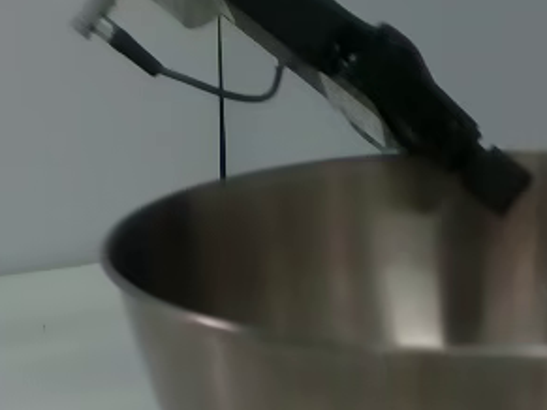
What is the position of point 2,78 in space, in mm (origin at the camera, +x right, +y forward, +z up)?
(-172, 716, 81)

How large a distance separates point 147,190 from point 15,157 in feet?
0.30

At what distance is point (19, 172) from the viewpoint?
74.3cm

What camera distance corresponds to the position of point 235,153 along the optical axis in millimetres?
783

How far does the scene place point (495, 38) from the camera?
77.4 cm

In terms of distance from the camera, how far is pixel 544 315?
426mm

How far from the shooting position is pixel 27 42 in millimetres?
715

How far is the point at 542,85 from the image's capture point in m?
0.75

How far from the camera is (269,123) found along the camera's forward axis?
2.585 feet

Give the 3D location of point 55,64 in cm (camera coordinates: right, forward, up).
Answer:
(-14.0, 72.5, 9.0)

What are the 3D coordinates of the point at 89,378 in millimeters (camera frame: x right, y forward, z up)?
(-98, 600, -93)

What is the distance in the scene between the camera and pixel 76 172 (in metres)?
0.75

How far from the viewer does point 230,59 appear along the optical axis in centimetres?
75.7
